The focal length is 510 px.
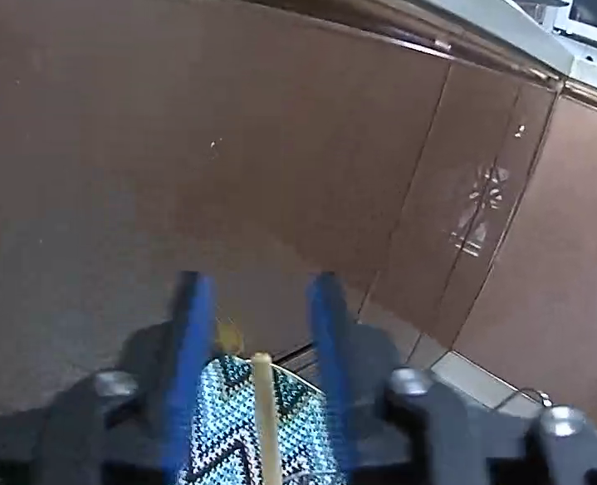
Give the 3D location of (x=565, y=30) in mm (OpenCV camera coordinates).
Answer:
(820, -597, 1288)

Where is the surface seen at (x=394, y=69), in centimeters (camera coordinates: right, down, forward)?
(7.7, -13.2, 37.5)

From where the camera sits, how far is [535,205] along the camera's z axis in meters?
0.983

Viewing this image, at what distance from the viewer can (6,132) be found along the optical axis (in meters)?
0.179

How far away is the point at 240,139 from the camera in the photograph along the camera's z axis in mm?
286

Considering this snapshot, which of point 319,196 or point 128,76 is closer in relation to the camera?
point 128,76

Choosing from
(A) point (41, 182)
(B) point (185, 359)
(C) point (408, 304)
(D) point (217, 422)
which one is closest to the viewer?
(B) point (185, 359)

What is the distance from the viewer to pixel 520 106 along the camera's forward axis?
70.5 cm

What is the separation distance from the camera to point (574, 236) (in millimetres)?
940

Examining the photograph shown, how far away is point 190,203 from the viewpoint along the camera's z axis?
0.282m

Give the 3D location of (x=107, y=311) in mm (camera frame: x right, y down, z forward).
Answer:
(-107, 42, 275)

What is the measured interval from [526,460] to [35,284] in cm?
22.7

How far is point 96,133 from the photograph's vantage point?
0.213 m

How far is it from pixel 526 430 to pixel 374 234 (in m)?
0.418

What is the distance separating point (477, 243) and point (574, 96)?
1.212 feet

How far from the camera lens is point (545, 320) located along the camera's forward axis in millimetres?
1013

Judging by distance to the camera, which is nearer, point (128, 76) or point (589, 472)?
point (589, 472)

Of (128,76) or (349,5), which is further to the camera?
(349,5)

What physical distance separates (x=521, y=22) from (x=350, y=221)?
342 mm

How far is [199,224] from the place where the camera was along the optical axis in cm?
29.7

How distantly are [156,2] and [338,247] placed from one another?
0.289 m

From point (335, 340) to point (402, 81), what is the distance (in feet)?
1.100

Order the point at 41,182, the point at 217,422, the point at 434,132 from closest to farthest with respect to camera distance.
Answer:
the point at 41,182 < the point at 217,422 < the point at 434,132
